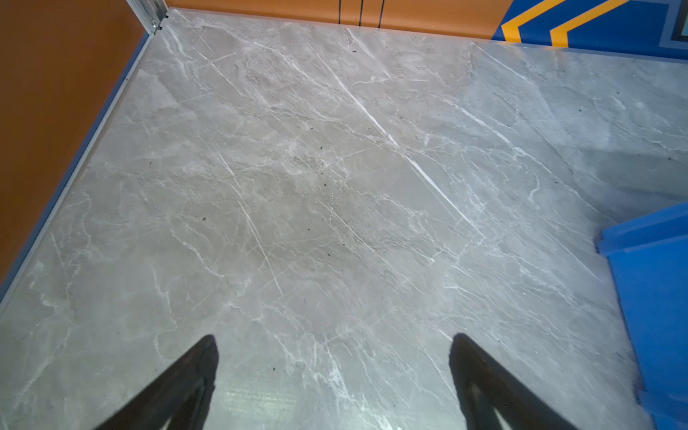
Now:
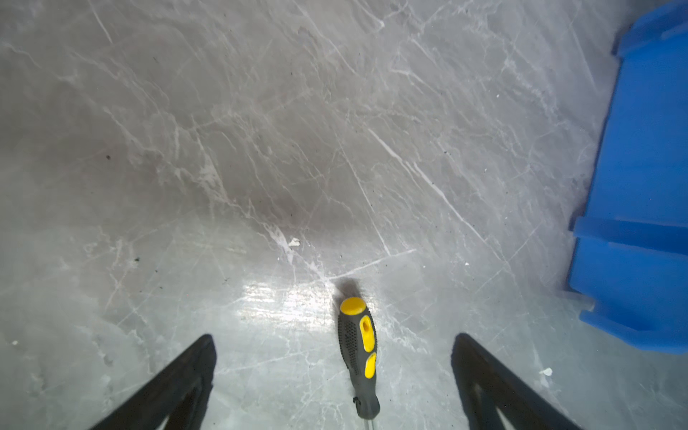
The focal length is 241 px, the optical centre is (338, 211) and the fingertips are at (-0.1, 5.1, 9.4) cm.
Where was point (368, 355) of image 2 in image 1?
out of view
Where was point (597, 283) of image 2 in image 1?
out of view
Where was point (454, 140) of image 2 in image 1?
[503, 331]
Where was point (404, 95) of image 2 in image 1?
[457, 302]
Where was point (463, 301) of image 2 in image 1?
out of view
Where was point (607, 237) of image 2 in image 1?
out of view
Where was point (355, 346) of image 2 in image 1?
out of view
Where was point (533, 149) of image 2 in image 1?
[569, 330]
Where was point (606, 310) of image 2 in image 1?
out of view
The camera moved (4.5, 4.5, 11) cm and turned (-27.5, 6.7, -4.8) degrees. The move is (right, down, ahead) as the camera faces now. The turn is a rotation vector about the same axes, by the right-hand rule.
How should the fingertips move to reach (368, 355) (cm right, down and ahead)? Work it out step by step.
Match in image 1: out of view, so can't triangulate
Depth by eye ≈ 16.0 cm
Right of the camera ≈ 2.0 cm
Down from the camera ≈ 9.0 cm
Offset = (right, down, depth) - fingertips = (2.0, 9.0, 16.0) - (-0.1, 5.1, 9.4) = (2.1, 3.9, 6.6) cm
Would closing now pinch that exact spot? no
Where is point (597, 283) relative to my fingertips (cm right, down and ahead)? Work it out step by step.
Match in image 1: out of view, so can't triangulate
Depth by eye ≈ 18.9 cm
Right of the camera ≈ 20.4 cm
Down from the camera ≈ 5.3 cm
Offset = (right, down, depth) - fingertips = (20.4, 5.3, 18.9) - (-0.1, 5.1, 9.4) = (20.5, 0.2, 9.5) cm
Would closing now pinch that exact spot? no
